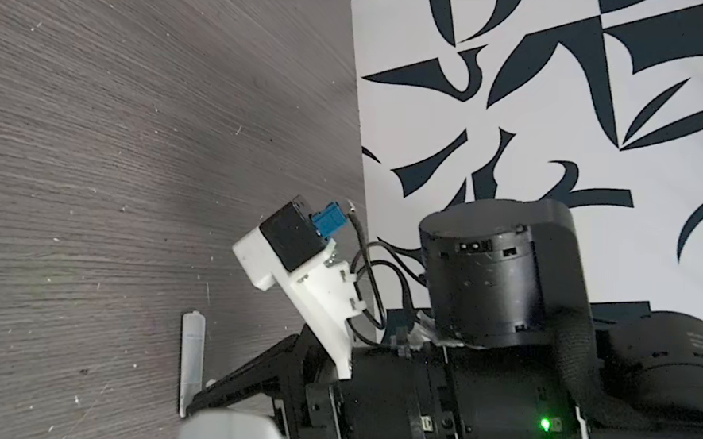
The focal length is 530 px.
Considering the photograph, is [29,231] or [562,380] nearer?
[29,231]

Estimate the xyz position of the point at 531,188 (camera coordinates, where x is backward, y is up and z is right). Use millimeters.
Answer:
(-745, 38, 211)

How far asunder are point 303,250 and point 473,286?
0.085 m

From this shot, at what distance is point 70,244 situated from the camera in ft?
0.828

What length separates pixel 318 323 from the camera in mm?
293

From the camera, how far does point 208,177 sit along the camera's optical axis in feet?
1.262

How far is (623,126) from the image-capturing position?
0.722m

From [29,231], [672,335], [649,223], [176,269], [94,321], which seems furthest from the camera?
[649,223]

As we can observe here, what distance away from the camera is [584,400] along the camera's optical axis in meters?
0.274

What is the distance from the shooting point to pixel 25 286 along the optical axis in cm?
22.4

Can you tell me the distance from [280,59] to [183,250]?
0.253m

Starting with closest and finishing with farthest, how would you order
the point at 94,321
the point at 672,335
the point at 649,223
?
1. the point at 94,321
2. the point at 672,335
3. the point at 649,223

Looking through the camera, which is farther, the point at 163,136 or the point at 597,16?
the point at 597,16

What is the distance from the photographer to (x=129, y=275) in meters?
0.293

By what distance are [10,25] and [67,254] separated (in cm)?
11.1

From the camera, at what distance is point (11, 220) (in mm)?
220

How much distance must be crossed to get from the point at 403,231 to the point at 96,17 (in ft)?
1.835

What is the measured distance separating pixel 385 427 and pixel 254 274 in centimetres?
10.0

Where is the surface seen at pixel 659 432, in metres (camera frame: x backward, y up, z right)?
(-0.256, -0.080, 0.119)

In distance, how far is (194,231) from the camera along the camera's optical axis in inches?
14.20

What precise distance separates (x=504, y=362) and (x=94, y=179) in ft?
0.759

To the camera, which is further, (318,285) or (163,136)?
(163,136)

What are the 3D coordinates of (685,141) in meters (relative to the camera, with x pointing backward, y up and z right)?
(-0.702, 0.083, 0.355)
